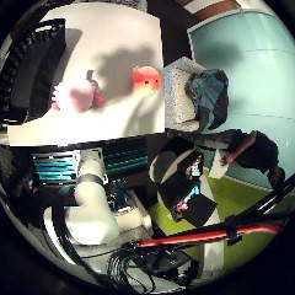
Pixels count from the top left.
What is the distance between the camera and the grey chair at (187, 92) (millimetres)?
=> 1008 mm
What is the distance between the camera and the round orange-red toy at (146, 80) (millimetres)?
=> 318 mm
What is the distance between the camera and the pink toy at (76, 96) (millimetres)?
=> 208 mm
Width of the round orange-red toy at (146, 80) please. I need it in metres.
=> 0.105 m
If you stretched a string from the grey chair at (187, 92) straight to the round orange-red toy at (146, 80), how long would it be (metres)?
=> 0.859 m
